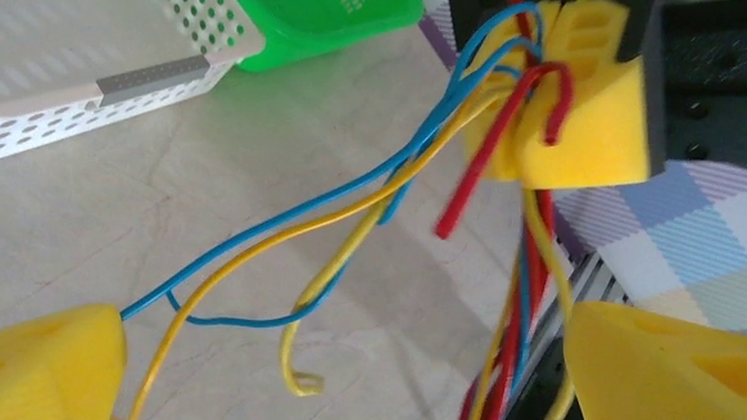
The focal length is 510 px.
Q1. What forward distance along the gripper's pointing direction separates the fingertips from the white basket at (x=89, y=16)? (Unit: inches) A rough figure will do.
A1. 13

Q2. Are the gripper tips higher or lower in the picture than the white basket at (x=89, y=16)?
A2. lower

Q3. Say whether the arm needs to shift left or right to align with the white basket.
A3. left

